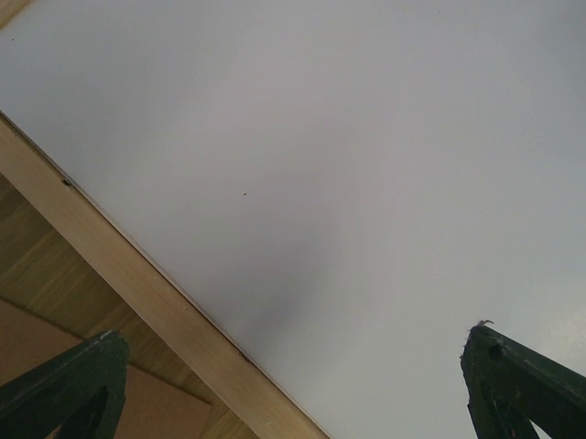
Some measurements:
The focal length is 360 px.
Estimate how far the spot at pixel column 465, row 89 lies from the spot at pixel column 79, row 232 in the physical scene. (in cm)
21.4 cm
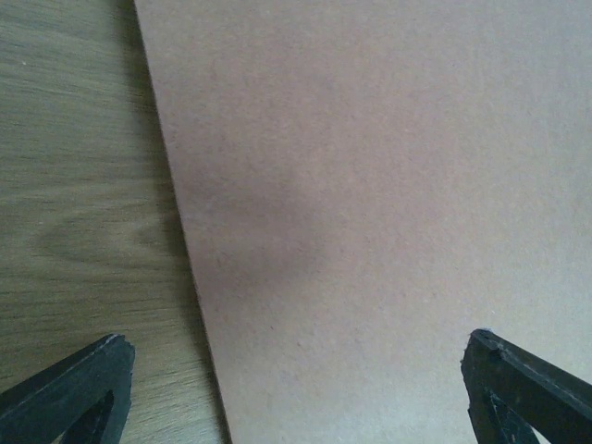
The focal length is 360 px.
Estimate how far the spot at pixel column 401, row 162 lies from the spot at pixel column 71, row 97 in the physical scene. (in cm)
13.1 cm
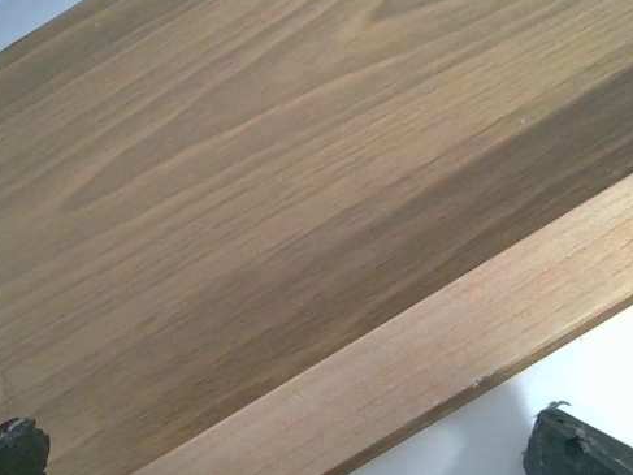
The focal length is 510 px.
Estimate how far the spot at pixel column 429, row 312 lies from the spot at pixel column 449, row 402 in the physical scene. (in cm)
1.7 cm
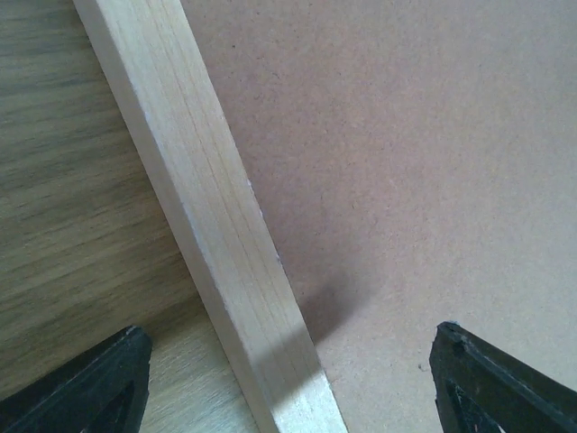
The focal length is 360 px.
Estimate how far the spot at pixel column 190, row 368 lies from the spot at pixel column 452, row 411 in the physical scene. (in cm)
7.1 cm
